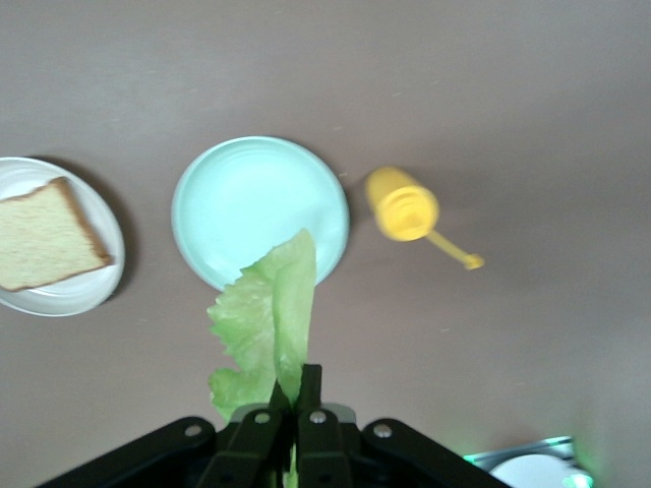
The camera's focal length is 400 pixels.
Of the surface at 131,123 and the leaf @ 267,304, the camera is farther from the surface at 131,123.
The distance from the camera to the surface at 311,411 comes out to 121mm.
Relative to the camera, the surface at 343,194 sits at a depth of 472mm.
